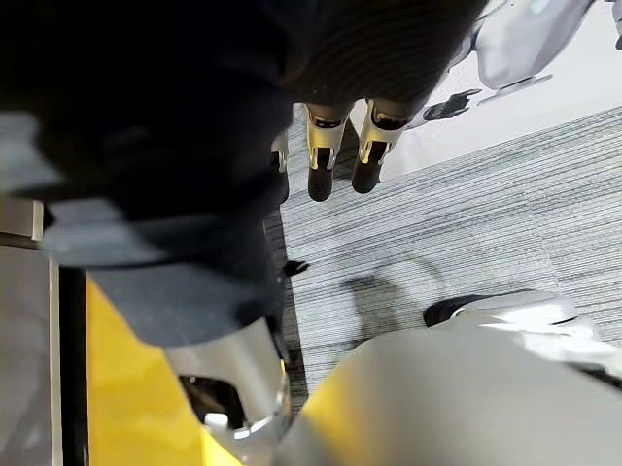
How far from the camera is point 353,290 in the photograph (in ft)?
2.043

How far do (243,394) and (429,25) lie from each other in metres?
0.094

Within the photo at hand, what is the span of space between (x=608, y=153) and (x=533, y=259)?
7.67 inches

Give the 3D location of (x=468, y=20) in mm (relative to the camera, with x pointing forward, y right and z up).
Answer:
(65, 38, 51)

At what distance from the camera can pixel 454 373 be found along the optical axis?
0.266ft

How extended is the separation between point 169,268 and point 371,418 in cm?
5.9

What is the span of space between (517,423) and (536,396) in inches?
0.48

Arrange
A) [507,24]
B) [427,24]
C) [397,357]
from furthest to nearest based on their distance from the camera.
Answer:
[507,24] > [397,357] > [427,24]

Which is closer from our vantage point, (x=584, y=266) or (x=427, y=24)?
(x=427, y=24)

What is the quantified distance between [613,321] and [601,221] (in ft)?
0.480

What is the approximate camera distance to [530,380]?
0.260ft

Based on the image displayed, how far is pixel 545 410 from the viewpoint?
7.1cm

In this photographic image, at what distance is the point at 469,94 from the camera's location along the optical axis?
1.241 feet

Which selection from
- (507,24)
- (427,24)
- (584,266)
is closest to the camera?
(427,24)

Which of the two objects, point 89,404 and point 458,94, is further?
point 89,404

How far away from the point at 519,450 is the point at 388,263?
21.65 inches

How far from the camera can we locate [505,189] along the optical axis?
49.9 cm

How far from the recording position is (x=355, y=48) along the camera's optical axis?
0.064 meters

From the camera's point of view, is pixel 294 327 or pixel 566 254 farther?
pixel 294 327

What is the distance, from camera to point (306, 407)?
82 millimetres

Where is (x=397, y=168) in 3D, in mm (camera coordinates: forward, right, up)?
(564, 188, 147)

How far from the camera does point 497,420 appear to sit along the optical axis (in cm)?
6.9

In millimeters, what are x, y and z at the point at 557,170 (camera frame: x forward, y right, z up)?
(467, 416, 120)
